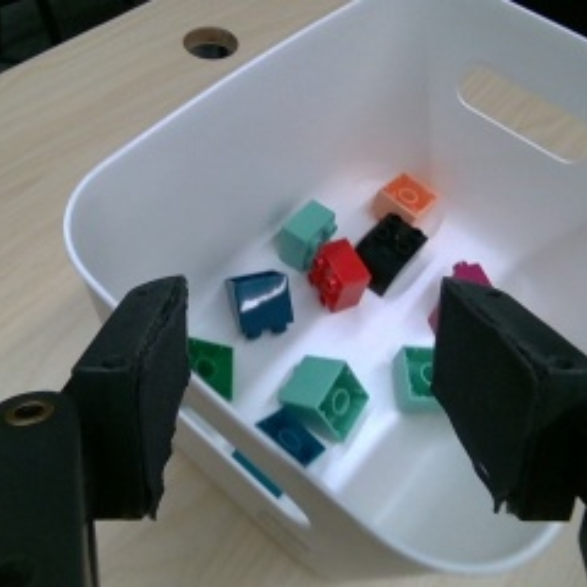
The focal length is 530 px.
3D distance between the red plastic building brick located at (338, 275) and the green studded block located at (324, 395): 75 mm
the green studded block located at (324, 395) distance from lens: 267 mm
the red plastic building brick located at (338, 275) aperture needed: 31 mm
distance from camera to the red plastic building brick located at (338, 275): 308 mm
